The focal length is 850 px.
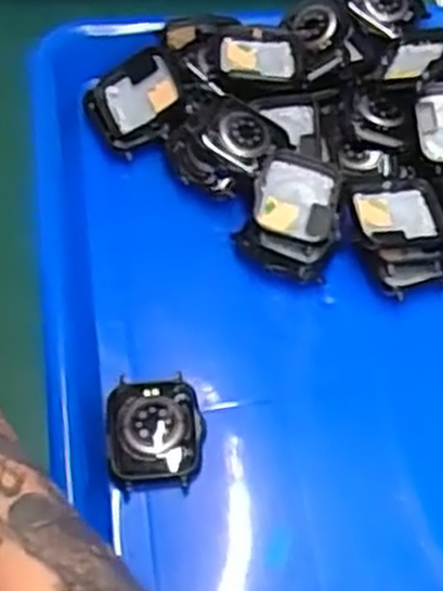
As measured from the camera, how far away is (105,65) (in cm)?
43.4

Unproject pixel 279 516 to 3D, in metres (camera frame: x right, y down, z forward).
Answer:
(0.024, 0.089, 0.346)

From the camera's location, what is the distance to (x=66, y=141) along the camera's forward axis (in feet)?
1.41

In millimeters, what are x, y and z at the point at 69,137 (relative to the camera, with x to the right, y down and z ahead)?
(-75, -79, 429)

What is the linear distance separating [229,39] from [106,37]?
0.208 ft

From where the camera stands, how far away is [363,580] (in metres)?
0.33

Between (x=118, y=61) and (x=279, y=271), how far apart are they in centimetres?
14.2

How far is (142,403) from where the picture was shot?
35.3 cm

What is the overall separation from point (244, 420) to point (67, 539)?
0.13 meters

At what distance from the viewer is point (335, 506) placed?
352 millimetres

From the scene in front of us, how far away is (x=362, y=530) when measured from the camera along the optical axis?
346 mm

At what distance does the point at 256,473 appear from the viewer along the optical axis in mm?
355

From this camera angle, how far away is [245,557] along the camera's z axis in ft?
1.10

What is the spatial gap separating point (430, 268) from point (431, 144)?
67mm

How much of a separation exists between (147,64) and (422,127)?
0.14 m

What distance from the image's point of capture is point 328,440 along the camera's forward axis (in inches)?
14.55

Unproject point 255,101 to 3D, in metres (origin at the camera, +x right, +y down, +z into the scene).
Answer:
(0.017, -0.095, 0.412)
